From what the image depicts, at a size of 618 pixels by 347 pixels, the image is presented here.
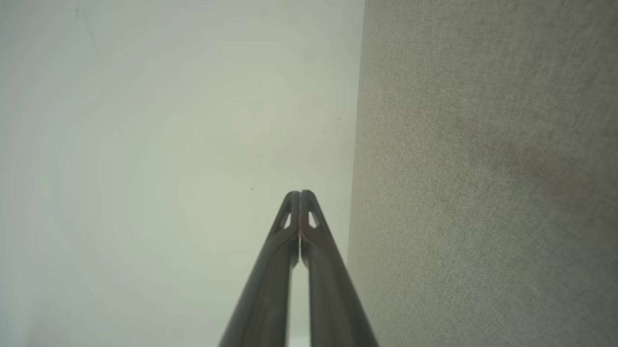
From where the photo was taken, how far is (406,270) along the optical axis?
0.256m

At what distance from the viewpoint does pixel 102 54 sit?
371 mm

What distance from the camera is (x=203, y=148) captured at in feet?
1.463

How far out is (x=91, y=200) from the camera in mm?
461

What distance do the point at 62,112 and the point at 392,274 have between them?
23.82 inches

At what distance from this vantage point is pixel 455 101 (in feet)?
0.553

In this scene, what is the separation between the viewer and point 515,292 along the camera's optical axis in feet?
0.435

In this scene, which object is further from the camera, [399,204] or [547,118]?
[399,204]

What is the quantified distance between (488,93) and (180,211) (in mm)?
521

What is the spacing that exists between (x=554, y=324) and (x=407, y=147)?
0.559 ft

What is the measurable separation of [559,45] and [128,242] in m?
0.672

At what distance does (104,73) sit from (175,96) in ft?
0.386

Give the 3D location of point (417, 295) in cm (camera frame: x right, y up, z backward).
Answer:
(10.8, -10.5, -23.6)

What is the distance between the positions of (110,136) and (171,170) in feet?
0.375

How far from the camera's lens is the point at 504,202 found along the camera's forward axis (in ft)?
0.445

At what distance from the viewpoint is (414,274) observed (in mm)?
240

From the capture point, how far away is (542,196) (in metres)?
0.114

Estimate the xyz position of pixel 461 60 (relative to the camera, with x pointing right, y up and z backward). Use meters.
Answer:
(0.104, 0.090, -0.159)

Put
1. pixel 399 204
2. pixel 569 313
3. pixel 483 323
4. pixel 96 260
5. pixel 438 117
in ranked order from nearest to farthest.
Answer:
pixel 569 313
pixel 483 323
pixel 438 117
pixel 399 204
pixel 96 260

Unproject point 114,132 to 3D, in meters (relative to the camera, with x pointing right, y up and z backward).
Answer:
(-0.348, 0.104, -0.412)

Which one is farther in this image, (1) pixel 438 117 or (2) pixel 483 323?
(1) pixel 438 117

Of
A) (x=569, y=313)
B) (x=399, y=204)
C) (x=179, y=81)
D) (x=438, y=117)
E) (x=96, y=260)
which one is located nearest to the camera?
(x=569, y=313)

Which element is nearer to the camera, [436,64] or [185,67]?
[436,64]
